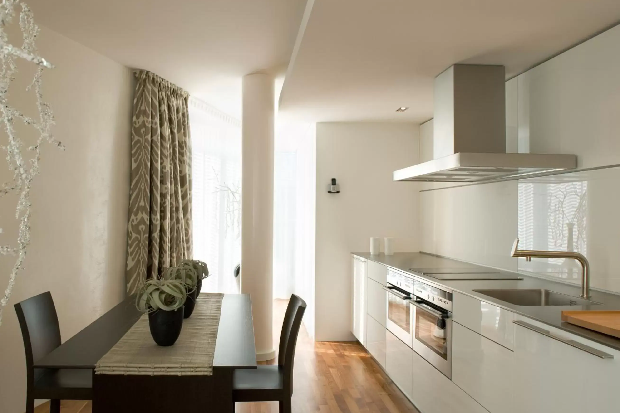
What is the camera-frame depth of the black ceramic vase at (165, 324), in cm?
204.3
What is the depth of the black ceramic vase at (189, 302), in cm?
257.4
